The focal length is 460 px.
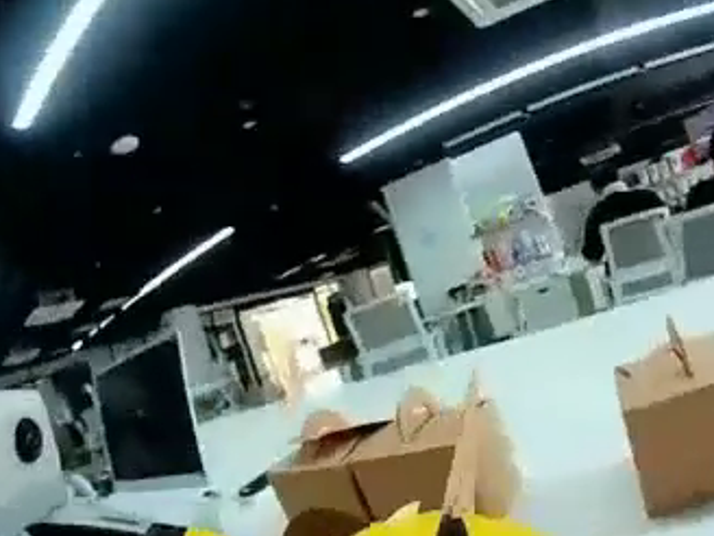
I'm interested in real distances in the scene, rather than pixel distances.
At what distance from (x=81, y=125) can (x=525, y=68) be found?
3.533 metres

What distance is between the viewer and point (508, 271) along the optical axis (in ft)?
12.821

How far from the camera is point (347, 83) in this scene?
3321mm

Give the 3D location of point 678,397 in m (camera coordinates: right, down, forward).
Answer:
(0.179, 0.073, 0.205)

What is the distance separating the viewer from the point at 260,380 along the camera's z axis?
16.762 ft

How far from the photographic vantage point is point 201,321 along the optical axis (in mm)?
5280

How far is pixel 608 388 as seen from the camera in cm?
48.1

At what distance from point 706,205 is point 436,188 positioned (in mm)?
3690

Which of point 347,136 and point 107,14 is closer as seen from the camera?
point 107,14

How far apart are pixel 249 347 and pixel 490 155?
336.2 cm

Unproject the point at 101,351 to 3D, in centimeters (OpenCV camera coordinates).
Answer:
(-329.7, 96.6, 511.9)

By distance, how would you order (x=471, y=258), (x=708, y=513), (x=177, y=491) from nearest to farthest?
(x=708, y=513) → (x=177, y=491) → (x=471, y=258)

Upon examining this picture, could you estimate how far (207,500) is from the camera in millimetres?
593

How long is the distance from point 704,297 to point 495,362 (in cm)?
45.3

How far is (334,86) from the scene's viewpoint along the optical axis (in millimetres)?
3315

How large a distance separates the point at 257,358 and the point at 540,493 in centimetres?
509.3

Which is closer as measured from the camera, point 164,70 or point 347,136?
point 164,70

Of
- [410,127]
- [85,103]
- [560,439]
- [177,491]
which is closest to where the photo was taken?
[560,439]

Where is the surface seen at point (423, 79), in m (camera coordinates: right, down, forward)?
(0.487, -1.545, 3.508)

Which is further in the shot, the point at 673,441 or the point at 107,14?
the point at 107,14

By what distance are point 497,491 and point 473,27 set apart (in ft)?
10.679

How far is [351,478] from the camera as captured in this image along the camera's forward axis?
33.4cm

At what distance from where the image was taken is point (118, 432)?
30.63 inches
